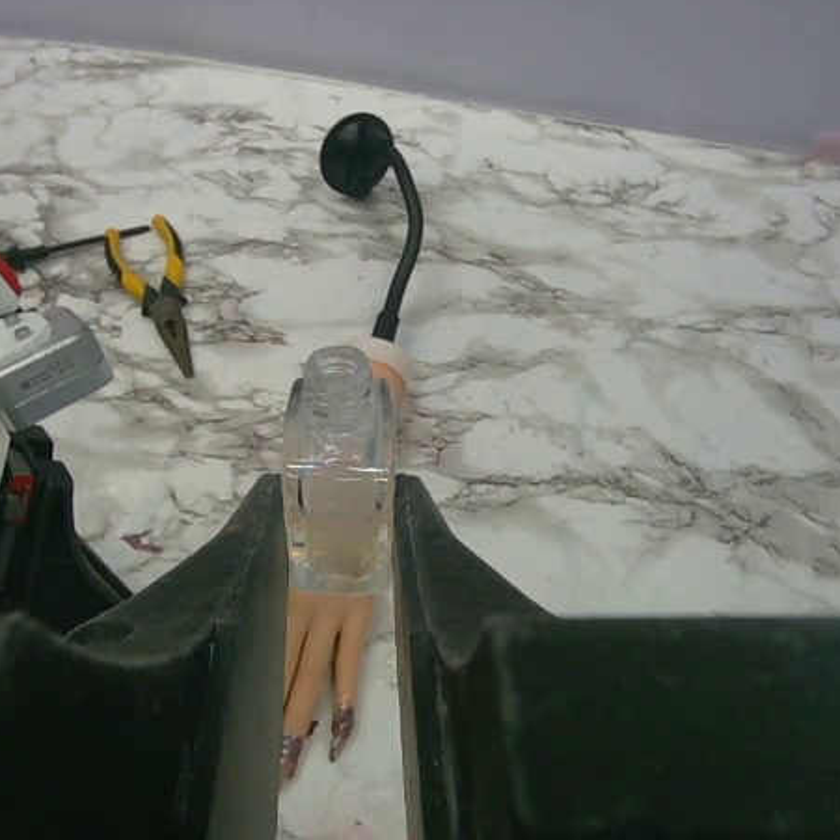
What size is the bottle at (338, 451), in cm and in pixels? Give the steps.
True size ≈ 4.7 cm
Endpoints: (338, 347), (338, 593)
Size in the image = 593 - 347 = 246 px
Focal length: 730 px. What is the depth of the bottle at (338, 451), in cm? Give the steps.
Distance from the camera = focal length × true size / size in the image = 730 × 4.7 / 246 = 13.9 cm
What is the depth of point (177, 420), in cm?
48.6
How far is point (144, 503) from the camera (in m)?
0.449
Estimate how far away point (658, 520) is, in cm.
43.7
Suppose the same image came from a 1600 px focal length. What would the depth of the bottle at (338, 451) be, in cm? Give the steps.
Distance from the camera = focal length × true size / size in the image = 1600 × 4.7 / 246 = 30.6 cm
